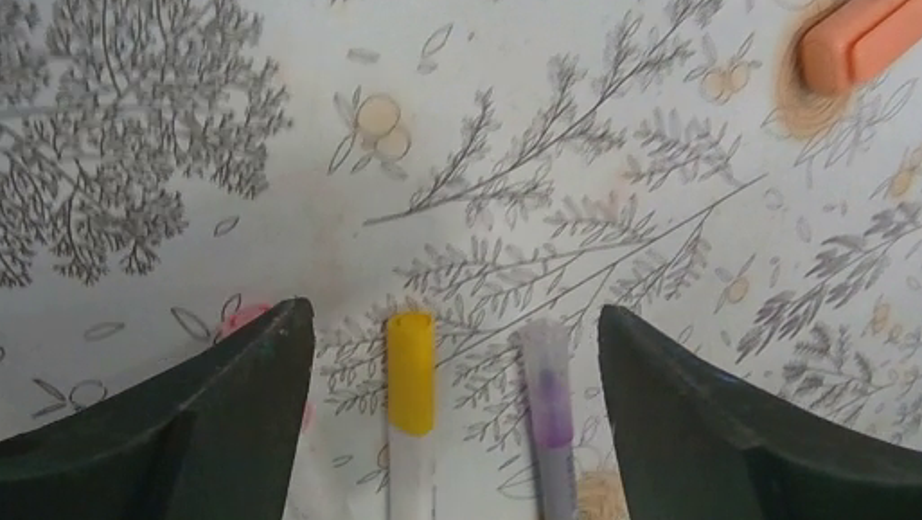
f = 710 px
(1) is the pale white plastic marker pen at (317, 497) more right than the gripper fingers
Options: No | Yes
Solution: No
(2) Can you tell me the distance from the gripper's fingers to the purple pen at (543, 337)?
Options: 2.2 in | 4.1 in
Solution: 2.2 in
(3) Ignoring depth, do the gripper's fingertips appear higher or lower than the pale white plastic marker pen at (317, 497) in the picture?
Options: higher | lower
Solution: higher
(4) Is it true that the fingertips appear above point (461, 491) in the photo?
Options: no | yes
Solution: yes
